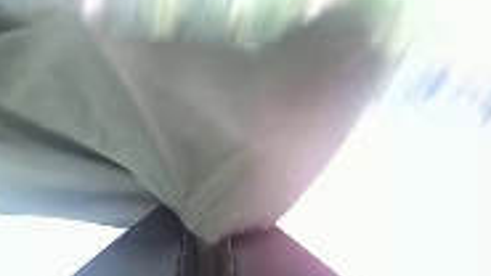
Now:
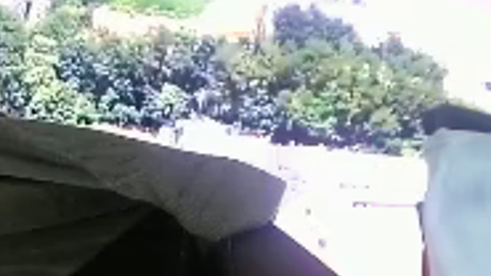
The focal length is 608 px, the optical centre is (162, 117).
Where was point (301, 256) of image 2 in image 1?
on the gripper
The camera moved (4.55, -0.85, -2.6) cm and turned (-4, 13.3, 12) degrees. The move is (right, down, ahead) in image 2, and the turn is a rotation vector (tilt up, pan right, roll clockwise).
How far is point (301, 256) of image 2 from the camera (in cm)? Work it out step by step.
Match in image 1: it moves with the camera, so can't triangulate
Depth ≈ 12.2 cm
